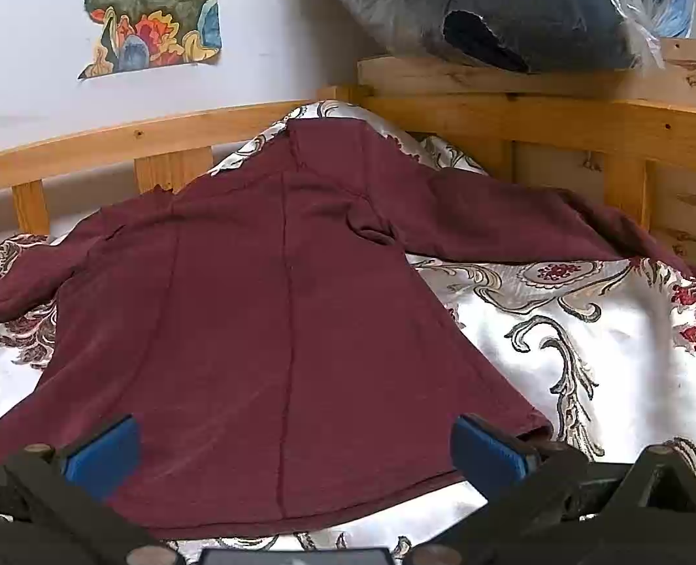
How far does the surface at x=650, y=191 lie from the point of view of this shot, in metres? 0.413
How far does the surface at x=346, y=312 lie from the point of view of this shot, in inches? 16.2
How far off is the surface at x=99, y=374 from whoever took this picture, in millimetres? 362
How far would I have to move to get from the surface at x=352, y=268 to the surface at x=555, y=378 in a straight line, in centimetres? 23.8
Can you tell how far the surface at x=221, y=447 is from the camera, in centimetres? 29.5
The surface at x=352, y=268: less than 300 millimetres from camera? Nope.
